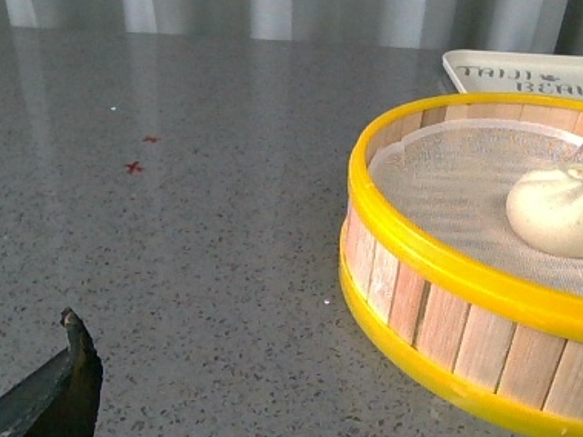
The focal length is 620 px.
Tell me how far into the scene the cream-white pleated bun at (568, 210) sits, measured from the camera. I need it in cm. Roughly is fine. ~29 cm
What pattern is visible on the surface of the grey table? Dark and light speckles
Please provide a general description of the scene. A round wooden steamer with yellow rims stands on a speckled grey tabletop and holds a pale bun on a mesh-like liner. A cream tray with lettering lies behind it, and small red marks are visible on the table. A dark gripper finger enters from the lower left, and a pale curtain-like backdrop runs along the top.
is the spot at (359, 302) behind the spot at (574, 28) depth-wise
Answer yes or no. no
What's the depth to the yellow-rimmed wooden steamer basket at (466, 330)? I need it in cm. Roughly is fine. ~24 cm
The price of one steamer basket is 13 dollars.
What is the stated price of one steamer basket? 13 dollars
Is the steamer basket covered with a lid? No, it is open.
